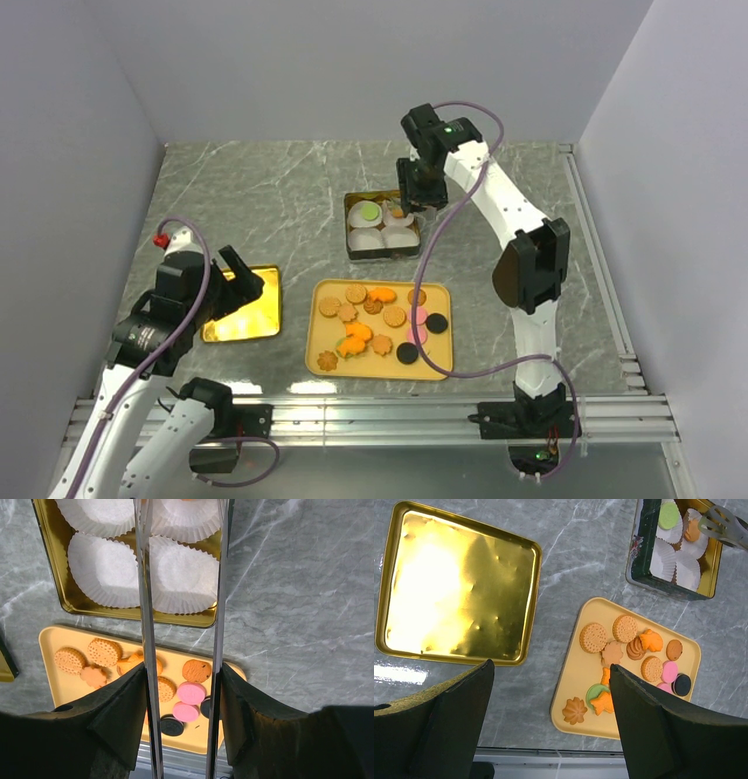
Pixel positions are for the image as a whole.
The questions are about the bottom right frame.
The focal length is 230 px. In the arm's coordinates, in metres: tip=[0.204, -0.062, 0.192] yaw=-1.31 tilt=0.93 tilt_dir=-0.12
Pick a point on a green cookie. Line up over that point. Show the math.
Green cookie: at (669, 515)
Spot straight below the gripper: (497, 648)
Offset right in the picture ≈ 0.301 m
Offset up in the picture ≈ 0.236 m
Picture right, in the arm's axes = (cos(yaw), sin(yaw)) = (cos(-1.31), sin(-1.31)) = (0.258, -0.966)
Picture up, in the arm's axes = (-sin(yaw), cos(yaw)) = (0.966, 0.258)
Move = offset right × picture right + offset up × picture up = 0.301 × (0.258, -0.966) + 0.236 × (0.966, 0.258) = (0.306, -0.230) m
Goal = tip + move = (0.204, -0.062) + (0.306, -0.230) = (0.510, -0.292) m
Length of the move = √(0.306² + (-0.230)²) = 0.383 m
Lined up before the move (within 0.02 m)? 0.383 ≥ 0.02, so no
